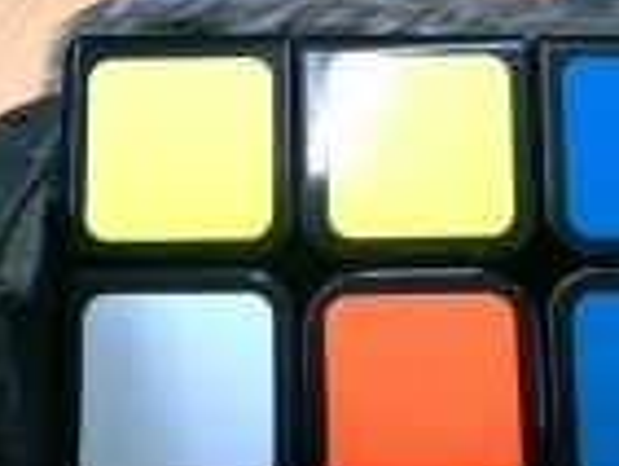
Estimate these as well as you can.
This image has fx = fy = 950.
Estimate the distance that separates pixel x=616, y=54 and pixel x=155, y=353.
Options: 0.020 m | 0.048 m | 0.031 m | 0.075 m
Answer: 0.048 m
What's the z-distance of the cube at x=414, y=358 from the camera?
Options: 0.082 m | 0.017 m | 0.048 m | 0.029 m
Answer: 0.082 m
Quick one: depth of pixel x=155, y=353?
Options: 0.082 m | 0.146 m
Answer: 0.082 m
